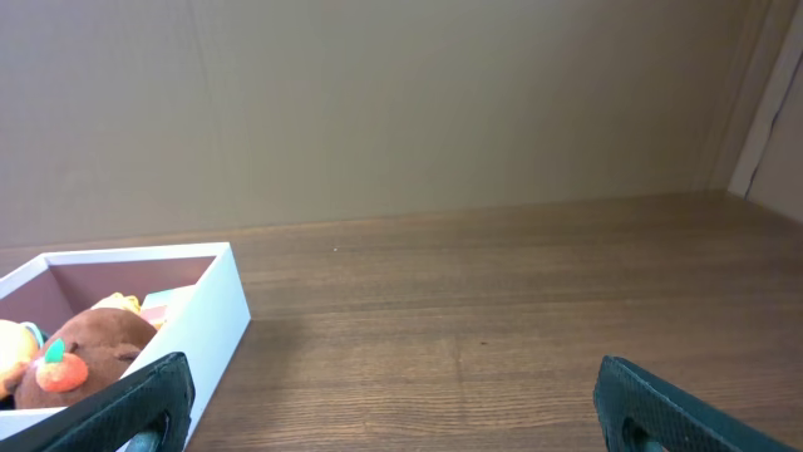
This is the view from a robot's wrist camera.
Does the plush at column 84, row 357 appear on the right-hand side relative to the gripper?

Nope.

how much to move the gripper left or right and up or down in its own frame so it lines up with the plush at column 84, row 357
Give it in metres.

Left by 0.227 metres, down by 0.137 metres.

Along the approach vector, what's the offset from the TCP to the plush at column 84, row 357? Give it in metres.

~0.151 metres.

